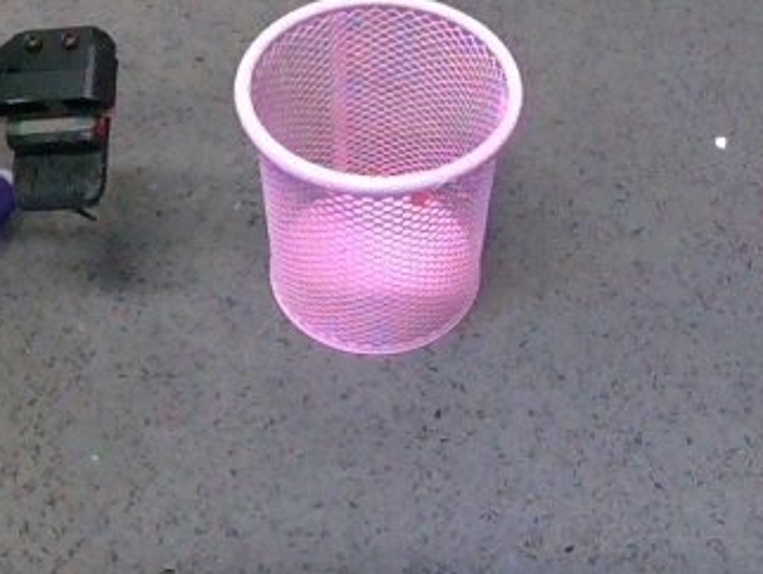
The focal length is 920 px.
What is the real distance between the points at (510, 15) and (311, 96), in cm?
16.8
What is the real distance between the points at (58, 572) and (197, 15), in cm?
27.7
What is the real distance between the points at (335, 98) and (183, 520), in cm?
15.9
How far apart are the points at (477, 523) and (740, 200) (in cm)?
18.6
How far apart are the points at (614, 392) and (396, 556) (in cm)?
9.9
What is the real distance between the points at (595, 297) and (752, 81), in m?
0.15
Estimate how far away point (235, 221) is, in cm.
38.2
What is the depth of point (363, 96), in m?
0.35
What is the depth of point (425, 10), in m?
0.32
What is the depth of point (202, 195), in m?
0.39
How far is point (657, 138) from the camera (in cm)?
41.4
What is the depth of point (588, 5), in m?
0.48
